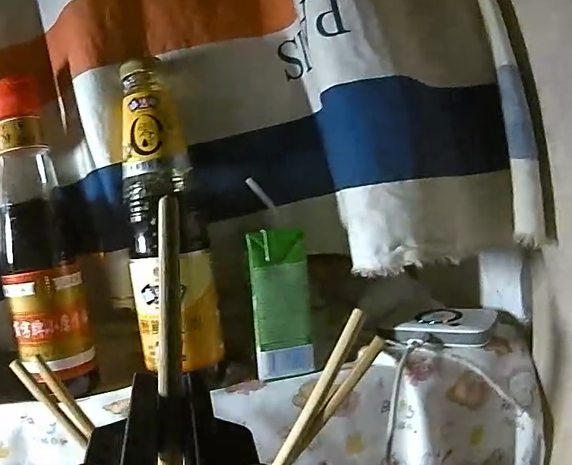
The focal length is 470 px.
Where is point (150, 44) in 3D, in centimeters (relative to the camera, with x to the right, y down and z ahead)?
(-10.1, -15.2, 34.0)

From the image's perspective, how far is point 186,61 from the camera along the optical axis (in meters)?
0.351

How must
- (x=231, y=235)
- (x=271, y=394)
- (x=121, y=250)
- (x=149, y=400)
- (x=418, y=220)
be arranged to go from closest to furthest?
(x=149, y=400) → (x=418, y=220) → (x=271, y=394) → (x=121, y=250) → (x=231, y=235)

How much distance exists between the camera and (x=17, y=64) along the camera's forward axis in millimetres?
337

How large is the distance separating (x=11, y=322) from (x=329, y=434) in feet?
0.834

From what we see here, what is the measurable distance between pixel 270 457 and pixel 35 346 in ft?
0.626

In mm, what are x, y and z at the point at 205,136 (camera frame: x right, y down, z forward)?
(-63, -77, 366)

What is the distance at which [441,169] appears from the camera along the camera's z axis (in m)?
0.298

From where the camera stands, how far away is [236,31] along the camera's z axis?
0.363 meters

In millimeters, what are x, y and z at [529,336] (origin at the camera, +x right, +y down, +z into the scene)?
(213, 82, 354)

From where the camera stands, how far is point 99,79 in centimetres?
32.5

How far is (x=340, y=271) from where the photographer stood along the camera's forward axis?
0.429 meters

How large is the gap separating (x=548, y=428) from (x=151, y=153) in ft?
1.218

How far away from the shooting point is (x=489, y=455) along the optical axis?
0.350 meters

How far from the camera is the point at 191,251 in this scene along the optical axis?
1.038 feet

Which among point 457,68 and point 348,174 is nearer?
point 348,174

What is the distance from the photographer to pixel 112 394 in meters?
0.320

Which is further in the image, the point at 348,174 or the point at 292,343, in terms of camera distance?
the point at 292,343

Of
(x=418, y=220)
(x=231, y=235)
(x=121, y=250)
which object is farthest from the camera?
(x=231, y=235)

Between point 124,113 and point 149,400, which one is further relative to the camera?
point 124,113

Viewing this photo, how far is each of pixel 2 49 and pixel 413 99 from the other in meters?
0.333

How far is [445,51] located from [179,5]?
211 millimetres

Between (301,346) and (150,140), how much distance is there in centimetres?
18.1
